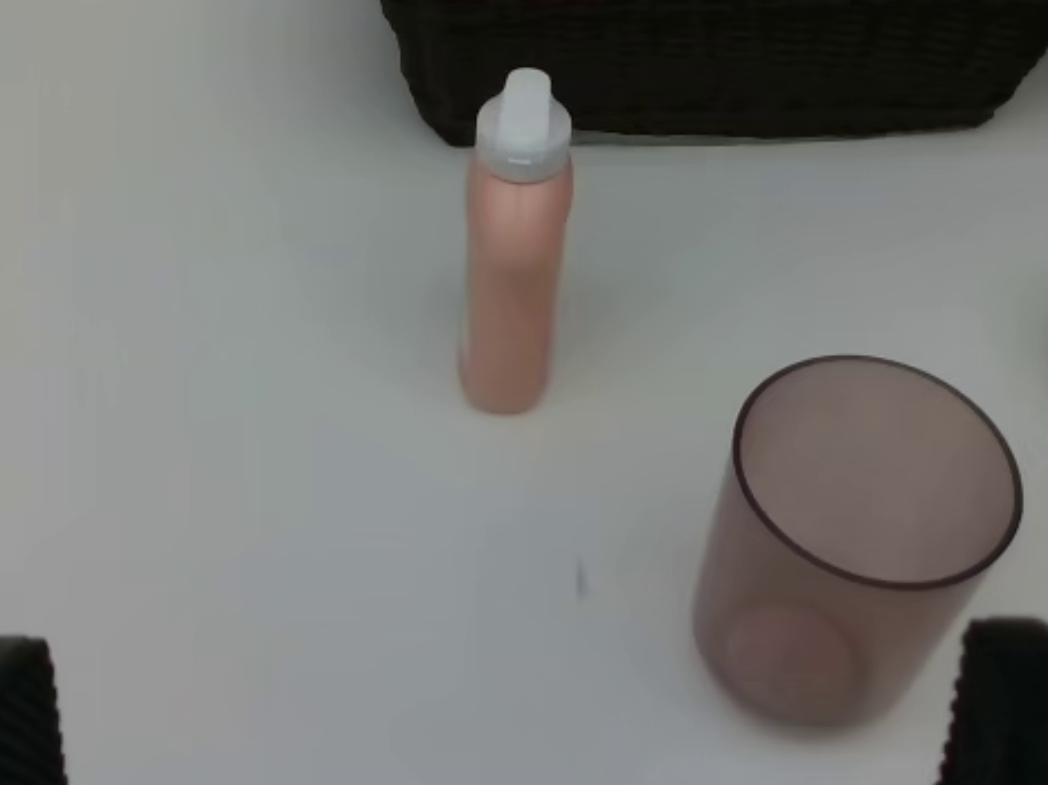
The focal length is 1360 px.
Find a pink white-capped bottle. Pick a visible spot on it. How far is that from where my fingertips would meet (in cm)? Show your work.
Where the fingertips would meet: at (504, 674), depth ≈ 12.4 cm
Pink white-capped bottle: at (516, 248), depth ≈ 41.0 cm
Ahead = object depth − fingertip depth = 41.0 − 12.4 = 28.6 cm
Right of the fingertips ≈ 1.2 cm
Down from the fingertips ≈ -5.8 cm
Total distance = √(ahead² + right² + down²) = √(28.6² + 1.2² + (-5.8)²) = 29.2 cm
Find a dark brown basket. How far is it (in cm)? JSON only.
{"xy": [725, 16], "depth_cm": 49.7}
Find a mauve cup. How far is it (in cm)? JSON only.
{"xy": [853, 540], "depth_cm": 40.1}
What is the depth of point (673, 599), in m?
0.429
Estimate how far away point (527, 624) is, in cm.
42.1
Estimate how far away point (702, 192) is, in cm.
54.4
